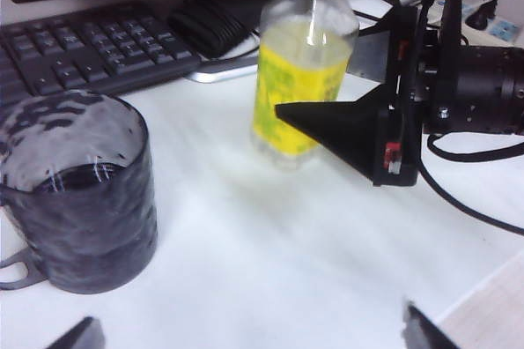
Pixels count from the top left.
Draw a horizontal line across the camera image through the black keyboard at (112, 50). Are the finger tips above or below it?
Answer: In the camera image, the finger tips are below the black keyboard at (112, 50).
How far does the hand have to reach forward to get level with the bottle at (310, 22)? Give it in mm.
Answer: About 212 mm, forward only.
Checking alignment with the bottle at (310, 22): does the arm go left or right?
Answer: For the bottle at (310, 22), it's right.
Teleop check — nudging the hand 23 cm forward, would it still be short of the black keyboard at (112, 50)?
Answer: yes
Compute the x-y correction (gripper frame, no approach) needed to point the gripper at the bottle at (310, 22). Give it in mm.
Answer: Go 21 mm to the right and 33 mm up.
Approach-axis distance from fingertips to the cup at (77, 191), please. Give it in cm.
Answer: It's 8.5 cm.
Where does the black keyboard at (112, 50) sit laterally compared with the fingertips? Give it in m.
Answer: Should be 0.160 m to the left.
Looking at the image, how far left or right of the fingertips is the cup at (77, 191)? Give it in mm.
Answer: 86 mm to the left, more or less.
